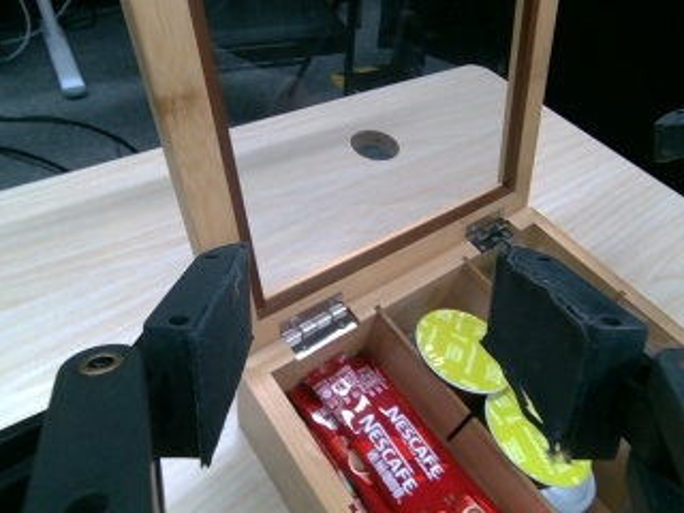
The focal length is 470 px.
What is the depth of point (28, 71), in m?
1.545
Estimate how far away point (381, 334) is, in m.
0.250
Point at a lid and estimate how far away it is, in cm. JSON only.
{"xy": [360, 174], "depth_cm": 23.7}
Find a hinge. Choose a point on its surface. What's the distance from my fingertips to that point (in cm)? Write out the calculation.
Where the fingertips would meet: at (372, 287), depth ≈ 11.4 cm
Hinge: at (325, 321), depth ≈ 23.9 cm
Ahead = object depth - fingertip depth = 23.9 - 11.4 = 12.5 cm
Right of the fingertips ≈ -1.3 cm
Down from the fingertips ≈ 2.6 cm
Total distance = √(ahead² + right² + down²) = √(12.5² + (-1.3)² + 2.6²) = 12.8 cm
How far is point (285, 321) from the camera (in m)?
0.227
